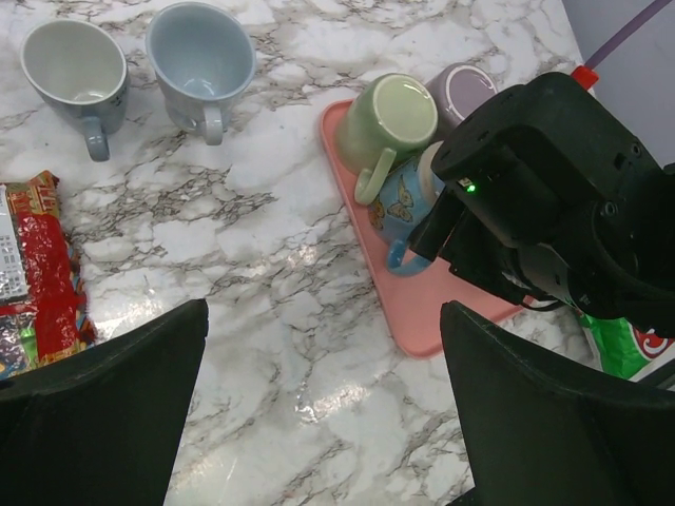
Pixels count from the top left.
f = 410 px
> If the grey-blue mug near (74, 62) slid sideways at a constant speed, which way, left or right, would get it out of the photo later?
right
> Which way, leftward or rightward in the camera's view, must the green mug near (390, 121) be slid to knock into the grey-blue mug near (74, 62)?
leftward
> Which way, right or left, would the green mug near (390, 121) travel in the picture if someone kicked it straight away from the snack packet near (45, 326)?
right
